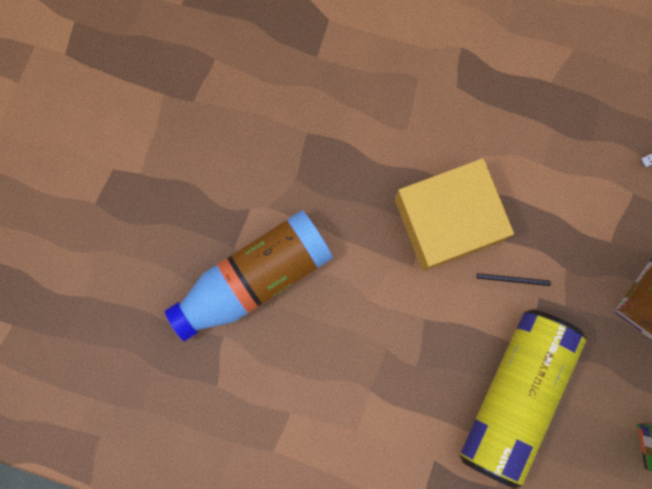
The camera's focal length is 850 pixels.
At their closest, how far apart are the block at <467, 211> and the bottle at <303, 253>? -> 7 centimetres
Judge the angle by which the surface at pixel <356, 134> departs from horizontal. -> 0°
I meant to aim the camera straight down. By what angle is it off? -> 7°
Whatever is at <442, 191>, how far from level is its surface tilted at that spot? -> 0°
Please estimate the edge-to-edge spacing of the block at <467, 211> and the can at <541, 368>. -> 6 centimetres
